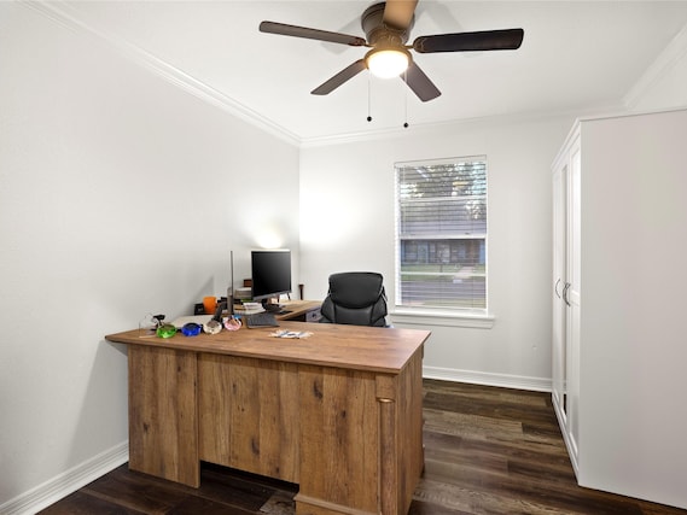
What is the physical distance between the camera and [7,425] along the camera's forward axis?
186cm

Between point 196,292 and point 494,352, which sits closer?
point 196,292

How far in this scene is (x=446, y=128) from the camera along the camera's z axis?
12.4 feet

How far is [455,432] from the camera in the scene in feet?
8.77

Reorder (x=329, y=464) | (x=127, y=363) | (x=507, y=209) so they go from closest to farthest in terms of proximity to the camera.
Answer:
(x=329, y=464), (x=127, y=363), (x=507, y=209)

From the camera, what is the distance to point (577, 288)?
2.14m

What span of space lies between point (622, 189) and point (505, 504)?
1812 millimetres

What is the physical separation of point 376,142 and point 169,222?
2406 mm

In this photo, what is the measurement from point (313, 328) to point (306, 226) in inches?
90.2

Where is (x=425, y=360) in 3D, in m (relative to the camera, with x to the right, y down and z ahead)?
(0.91, 1.13, 3.95)

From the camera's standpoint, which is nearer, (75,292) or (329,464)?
(329,464)

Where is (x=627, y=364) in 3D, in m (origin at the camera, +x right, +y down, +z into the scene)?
(1.56, 0.59, 1.92)

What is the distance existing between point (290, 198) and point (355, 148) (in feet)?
3.17

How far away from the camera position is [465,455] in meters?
2.36

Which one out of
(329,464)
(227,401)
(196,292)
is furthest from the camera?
(196,292)

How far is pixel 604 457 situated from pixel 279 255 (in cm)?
283

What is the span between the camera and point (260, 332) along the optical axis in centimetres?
236

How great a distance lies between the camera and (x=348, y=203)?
4294 millimetres

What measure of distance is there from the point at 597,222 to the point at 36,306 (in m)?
3.08

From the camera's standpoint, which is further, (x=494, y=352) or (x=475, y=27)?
(x=494, y=352)

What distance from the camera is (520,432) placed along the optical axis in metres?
2.64

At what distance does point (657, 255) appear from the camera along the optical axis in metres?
1.85

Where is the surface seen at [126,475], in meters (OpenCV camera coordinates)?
(-1.33, 1.34, 2.27)
